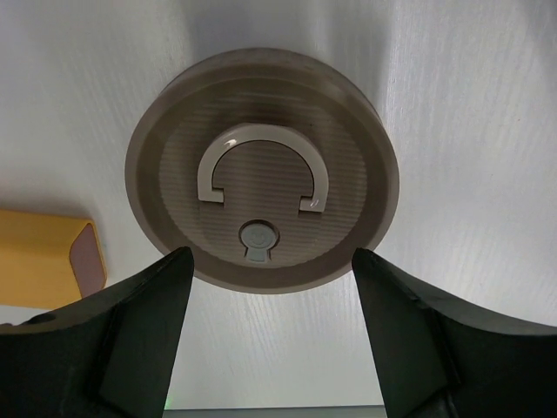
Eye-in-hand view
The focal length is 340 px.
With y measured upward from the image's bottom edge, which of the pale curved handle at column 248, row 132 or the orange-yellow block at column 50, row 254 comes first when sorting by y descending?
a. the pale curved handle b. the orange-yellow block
a
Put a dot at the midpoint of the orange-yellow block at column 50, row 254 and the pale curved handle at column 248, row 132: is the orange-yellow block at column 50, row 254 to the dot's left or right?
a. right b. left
b
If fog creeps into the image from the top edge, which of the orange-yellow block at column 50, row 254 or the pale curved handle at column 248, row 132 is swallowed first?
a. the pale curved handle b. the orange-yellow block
a
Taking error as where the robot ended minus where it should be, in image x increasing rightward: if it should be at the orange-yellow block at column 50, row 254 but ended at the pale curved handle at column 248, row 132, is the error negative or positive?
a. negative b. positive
b
